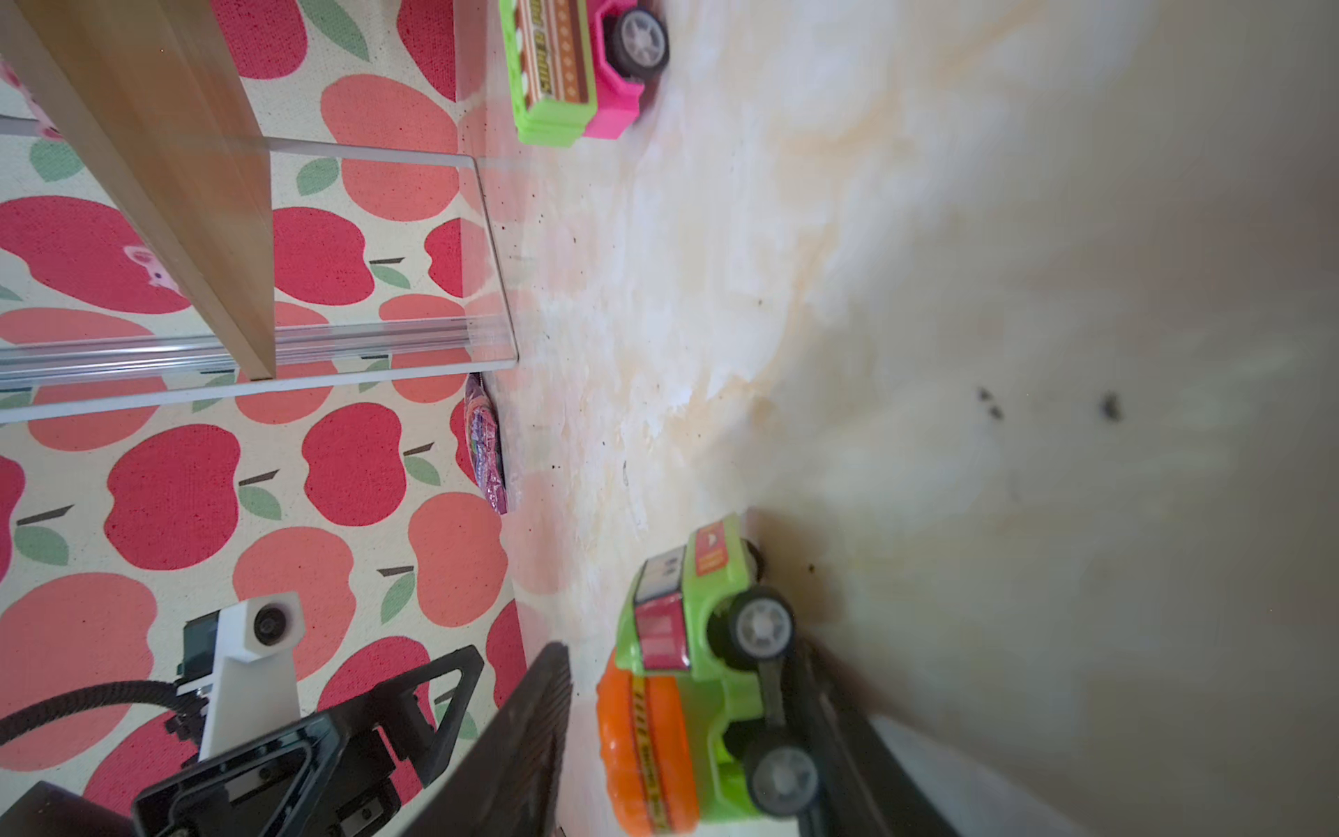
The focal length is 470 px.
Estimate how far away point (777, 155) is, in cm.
8.2
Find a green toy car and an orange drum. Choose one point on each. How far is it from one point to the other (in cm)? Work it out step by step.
Green toy car: pixel (704, 626), depth ≈ 7.6 cm
Orange drum: pixel (644, 736), depth ≈ 7.9 cm
Offset across the image ≈ 2.1 cm
Depth offset = 7.9 − 7.6 = 0.3 cm
Distance = √(offset across the image² + depth offset²) = √(2.1² + 0.3²) = 2.1 cm
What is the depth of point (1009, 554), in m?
0.056
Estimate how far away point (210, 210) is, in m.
0.220
